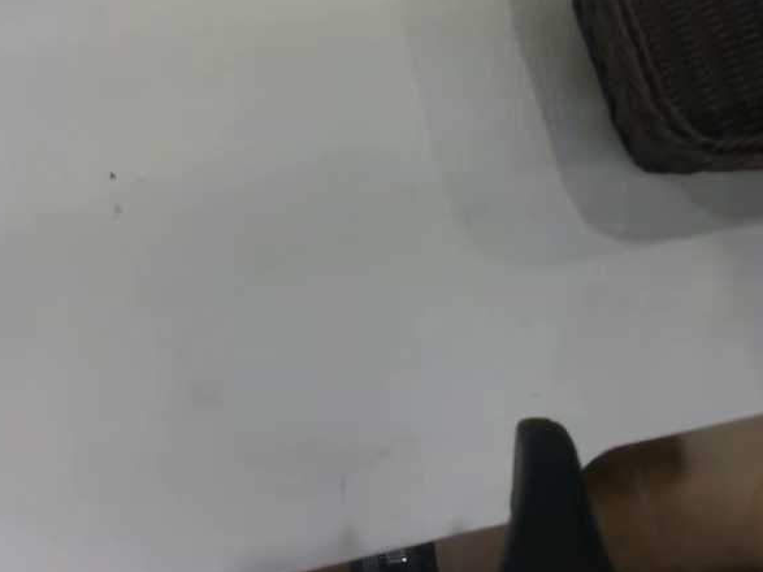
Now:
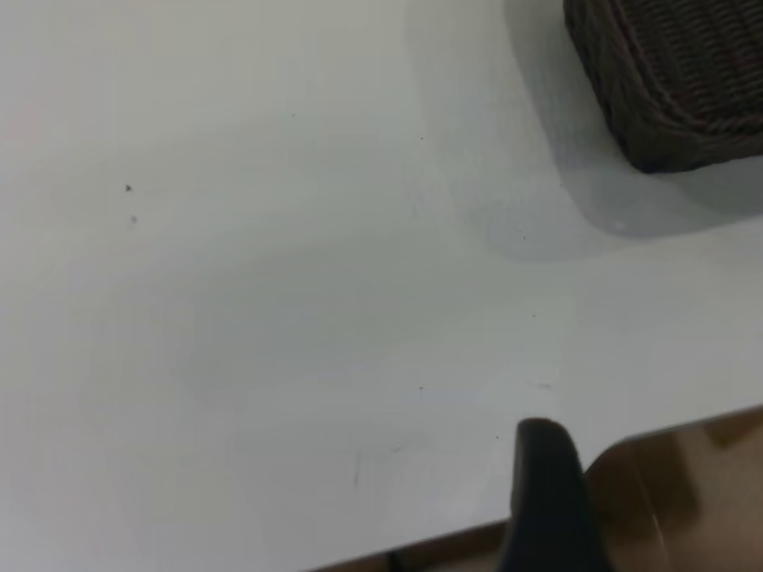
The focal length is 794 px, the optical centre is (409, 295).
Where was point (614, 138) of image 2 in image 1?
[618, 134]
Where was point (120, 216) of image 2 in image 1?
[106, 207]
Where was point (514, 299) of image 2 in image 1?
[508, 303]
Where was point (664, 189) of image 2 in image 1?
[667, 189]
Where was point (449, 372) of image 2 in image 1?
[440, 378]
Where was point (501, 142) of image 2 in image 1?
[501, 135]
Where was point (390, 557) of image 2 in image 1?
[377, 561]
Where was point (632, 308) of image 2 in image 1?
[628, 315]
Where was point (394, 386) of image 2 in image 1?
[385, 392]
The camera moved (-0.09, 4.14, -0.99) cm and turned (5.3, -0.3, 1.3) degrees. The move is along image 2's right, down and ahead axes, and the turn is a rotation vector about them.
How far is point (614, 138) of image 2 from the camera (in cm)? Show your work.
Same point in image 1: (618, 134)
Lens distortion: small
Corrected for the turn = (618, 134) rotated by (-5.3, 0.3, -1.3) degrees = (617, 204)
Parallax in y = 204 - 138 = 66 px
Pixels from centre = 204 - 295 = -91 px
Depth = (focal length * move down - pixels from centre * move ahead) / parallax = (794 * 4.14 - (-91) * (-0.99)) / 66 = (3287.16 - 90.09) / 66 = 3197.07 / 66 = 48.4 cm
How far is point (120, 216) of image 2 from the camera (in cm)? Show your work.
Same point in image 1: (106, 207)
Lens distortion: small
Corrected for the turn = (106, 207) rotated by (-5.3, 0.3, -1.3) degrees = (111, 288)
Parallax in y = 288 - 216 = 72 px
Pixels from centre = 288 - 295 = -7 px
Depth = (focal length * move down - pixels from centre * move ahead) / parallax = (794 * 4.14 - (-7) * (-0.99)) / 72 = (3287.16 - 6.93) / 72 = 3280.23 / 72 = 45.6 cm
